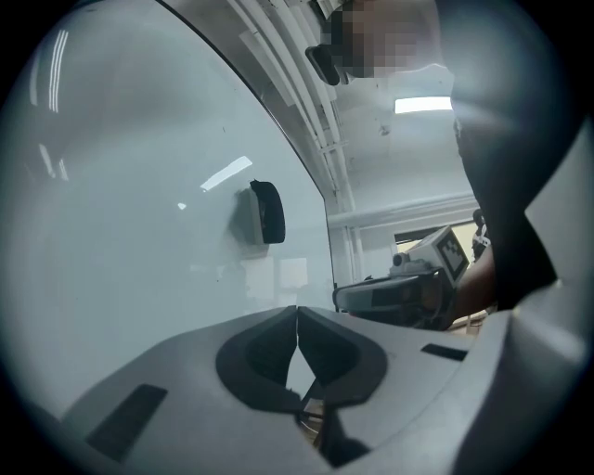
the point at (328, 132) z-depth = 1.5 m
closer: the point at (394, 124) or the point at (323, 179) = The point at (394, 124)
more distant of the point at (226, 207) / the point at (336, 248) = The point at (336, 248)
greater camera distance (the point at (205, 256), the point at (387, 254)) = The point at (387, 254)
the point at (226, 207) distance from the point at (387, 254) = 2.6 m
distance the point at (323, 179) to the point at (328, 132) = 1.3 m
